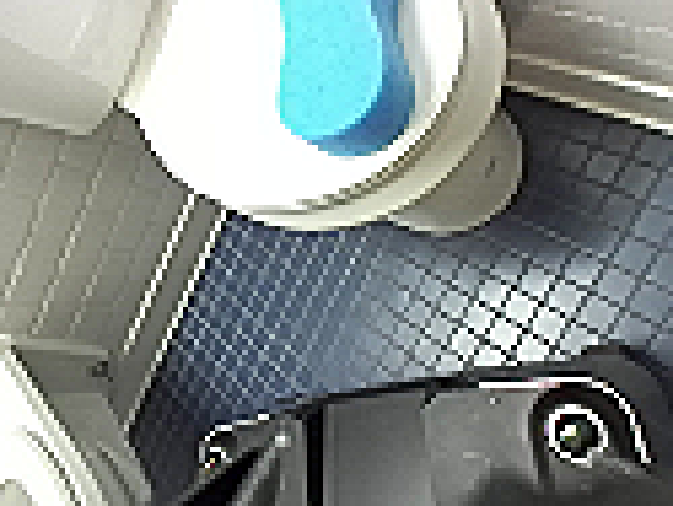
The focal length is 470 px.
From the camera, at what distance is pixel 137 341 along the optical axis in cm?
127.4

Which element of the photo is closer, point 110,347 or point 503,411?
point 503,411

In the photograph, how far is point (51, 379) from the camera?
43.35 inches

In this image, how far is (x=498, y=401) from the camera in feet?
1.707

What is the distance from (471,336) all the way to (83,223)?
83.4 cm

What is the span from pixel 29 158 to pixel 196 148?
1.513 feet

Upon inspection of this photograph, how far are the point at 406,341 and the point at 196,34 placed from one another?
0.630m

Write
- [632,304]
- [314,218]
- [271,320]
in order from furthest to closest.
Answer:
[271,320]
[632,304]
[314,218]

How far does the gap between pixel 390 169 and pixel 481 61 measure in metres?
0.130

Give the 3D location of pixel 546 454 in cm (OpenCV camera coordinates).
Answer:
(21.8, 20.9, 47.6)

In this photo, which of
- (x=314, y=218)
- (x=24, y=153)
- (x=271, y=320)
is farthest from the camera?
(x=271, y=320)

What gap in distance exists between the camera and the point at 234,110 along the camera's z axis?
2.011 ft

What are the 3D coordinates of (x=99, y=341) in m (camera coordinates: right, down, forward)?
(-0.593, 0.223, 1.197)

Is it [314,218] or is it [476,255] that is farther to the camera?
[476,255]

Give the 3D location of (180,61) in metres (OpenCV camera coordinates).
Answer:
(-0.220, -0.271, 0.674)

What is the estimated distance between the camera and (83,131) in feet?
2.673

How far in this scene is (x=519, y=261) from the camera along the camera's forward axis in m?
0.798

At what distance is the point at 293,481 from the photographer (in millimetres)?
654

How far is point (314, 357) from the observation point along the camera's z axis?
102.6cm

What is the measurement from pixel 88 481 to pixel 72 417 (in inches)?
13.62

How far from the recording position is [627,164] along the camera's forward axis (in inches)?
28.26

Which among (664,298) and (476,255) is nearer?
(664,298)

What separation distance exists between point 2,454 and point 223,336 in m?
0.489
